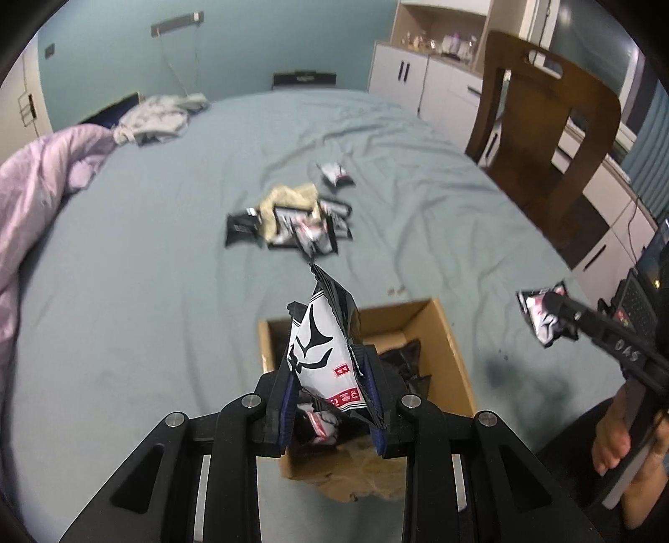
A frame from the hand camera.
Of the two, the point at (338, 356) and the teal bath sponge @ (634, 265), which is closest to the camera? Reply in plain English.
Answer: I can't tell, because I don't see any teal bath sponge.
Point to a black-and-white snack packet.
Answer: (322, 346)
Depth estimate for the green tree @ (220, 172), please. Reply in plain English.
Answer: There isn't a green tree in this view.
Camera-to-single packet @ (334, 173) range? Reply in plain English.
Answer: Measured from the camera, the single packet @ (334, 173) is 412 millimetres away.
From this vantage point, how far off is the point at (286, 225)? Reply in plain English.
Answer: The point at (286, 225) lies at roughly 326 millimetres from the camera.
